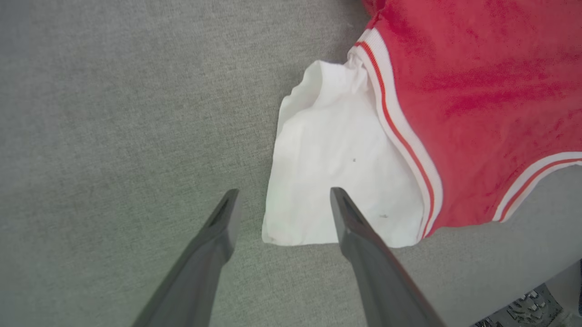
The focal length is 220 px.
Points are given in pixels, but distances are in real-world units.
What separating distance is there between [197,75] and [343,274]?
0.175 meters

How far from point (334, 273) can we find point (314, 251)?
0.023 m

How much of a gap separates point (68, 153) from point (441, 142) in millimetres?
254

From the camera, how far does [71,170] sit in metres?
0.139

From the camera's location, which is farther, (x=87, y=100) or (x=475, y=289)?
(x=475, y=289)

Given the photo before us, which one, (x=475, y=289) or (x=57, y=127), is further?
(x=475, y=289)

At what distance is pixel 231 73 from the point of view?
0.155m

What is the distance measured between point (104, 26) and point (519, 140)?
1.082ft

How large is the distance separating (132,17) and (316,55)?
13.5 centimetres

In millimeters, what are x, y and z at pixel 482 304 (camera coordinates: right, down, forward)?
(169, 129, 184)

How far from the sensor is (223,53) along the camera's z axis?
0.511 ft

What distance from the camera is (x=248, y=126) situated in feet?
0.501

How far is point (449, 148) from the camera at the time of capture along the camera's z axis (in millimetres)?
158

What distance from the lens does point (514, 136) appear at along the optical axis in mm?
172

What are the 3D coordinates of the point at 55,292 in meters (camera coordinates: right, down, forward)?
(-0.154, 0.089, 0.135)

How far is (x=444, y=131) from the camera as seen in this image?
15.8 centimetres

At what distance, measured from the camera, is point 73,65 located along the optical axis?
0.146m

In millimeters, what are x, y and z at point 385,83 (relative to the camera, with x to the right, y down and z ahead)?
(63, -49, 147)

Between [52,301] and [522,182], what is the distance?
358 mm

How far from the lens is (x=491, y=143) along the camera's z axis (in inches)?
6.37
